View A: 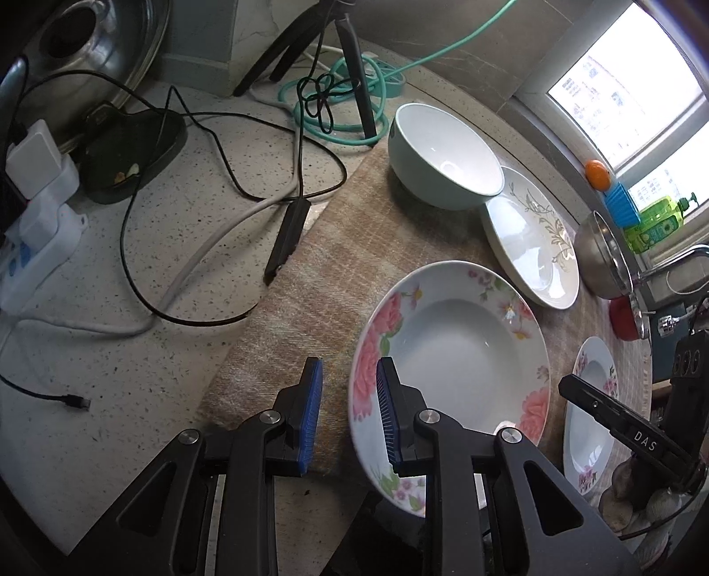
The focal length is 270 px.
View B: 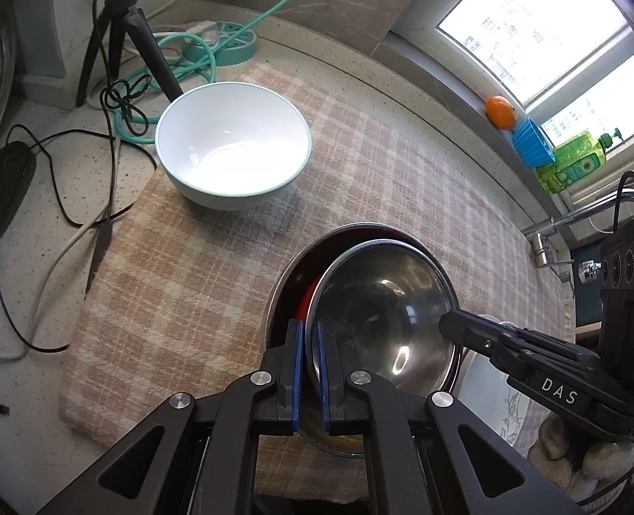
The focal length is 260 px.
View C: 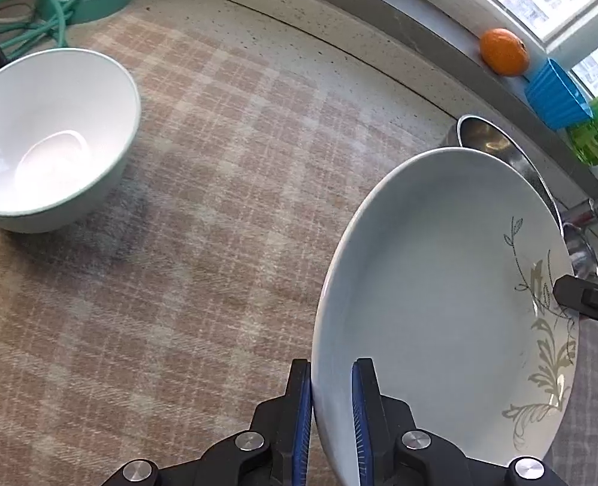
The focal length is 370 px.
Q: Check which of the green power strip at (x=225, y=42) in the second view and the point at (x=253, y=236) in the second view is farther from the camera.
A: The green power strip at (x=225, y=42) in the second view.
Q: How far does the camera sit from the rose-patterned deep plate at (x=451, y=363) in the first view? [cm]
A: 18.7 centimeters.
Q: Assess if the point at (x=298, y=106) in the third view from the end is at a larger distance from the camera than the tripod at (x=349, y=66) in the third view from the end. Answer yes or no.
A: Yes.
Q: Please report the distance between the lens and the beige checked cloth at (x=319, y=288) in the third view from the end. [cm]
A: 17.7 centimeters.
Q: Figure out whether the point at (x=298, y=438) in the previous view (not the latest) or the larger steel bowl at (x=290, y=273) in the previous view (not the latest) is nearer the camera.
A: The larger steel bowl at (x=290, y=273) in the previous view (not the latest).
